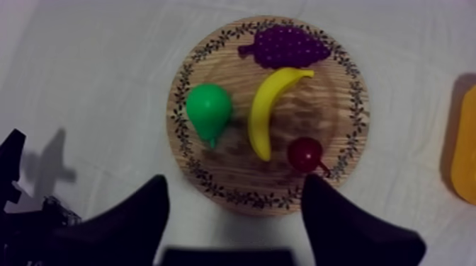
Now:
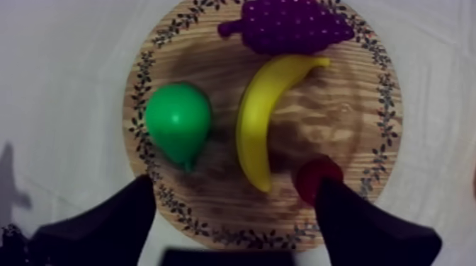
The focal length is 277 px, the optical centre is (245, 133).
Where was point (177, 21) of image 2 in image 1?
[210, 45]
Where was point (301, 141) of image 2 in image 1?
[294, 128]
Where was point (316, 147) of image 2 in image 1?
[305, 133]
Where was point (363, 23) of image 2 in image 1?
[339, 47]
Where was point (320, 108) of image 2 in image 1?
[308, 106]
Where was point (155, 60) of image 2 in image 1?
[193, 70]
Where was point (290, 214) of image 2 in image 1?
[285, 181]
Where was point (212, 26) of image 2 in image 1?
[234, 49]
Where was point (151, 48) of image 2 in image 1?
[190, 62]
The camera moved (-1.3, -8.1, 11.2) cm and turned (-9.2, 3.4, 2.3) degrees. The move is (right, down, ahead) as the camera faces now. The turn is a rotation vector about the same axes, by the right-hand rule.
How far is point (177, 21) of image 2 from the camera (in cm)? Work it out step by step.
In image 1: (210, 45)
Lens distortion: too large to triangulate
Depth by eye ≈ 28.1 cm
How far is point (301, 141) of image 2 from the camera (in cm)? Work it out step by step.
In image 1: (294, 128)
Lens distortion: small
Corrected for the turn = (294, 128) rotated by (9.2, -3.4, -2.3) degrees = (277, 82)
Parallax in y = 82 - 141 = -59 px
Pixels from centre = 82 - 133 = -51 px
Depth = (focal length * move down - pixels from centre * move ahead) / parallax = (277 * (-8.1) - (-51) * 11.2) / (-59) = (-2243.7 - (-571.2)) / (-59) = -1672.5 / (-59) = 28.3 cm
